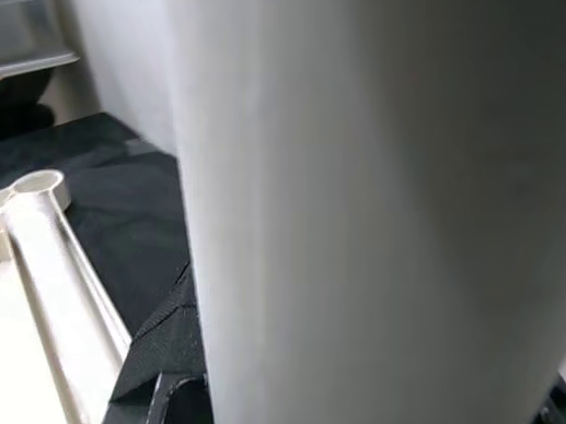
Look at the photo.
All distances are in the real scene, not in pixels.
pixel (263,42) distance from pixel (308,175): 1.4 cm
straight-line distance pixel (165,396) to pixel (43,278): 33.3 cm
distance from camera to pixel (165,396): 6.4 cm
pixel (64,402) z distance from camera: 26.0 cm
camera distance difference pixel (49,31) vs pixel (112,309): 37.6 cm
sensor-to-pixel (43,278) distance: 34.8 cm
